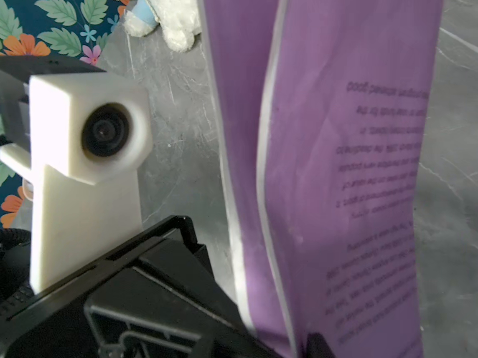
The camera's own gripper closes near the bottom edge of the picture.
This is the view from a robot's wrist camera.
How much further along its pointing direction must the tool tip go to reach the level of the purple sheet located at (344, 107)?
38 mm in the pointing direction.
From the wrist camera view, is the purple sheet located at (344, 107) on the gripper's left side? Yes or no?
no
